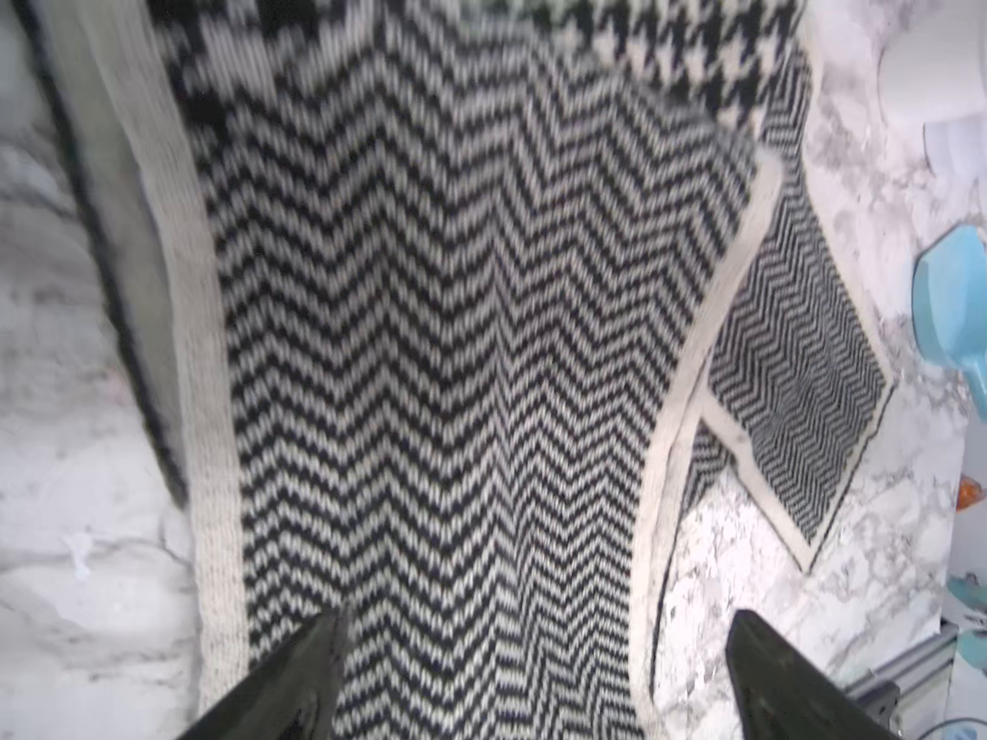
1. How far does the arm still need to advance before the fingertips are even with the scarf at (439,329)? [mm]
100
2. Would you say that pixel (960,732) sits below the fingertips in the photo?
yes
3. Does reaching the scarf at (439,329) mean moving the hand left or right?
left
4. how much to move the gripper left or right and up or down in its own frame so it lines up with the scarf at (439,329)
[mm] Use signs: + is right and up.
(-35, 30)
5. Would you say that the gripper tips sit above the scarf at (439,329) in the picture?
no
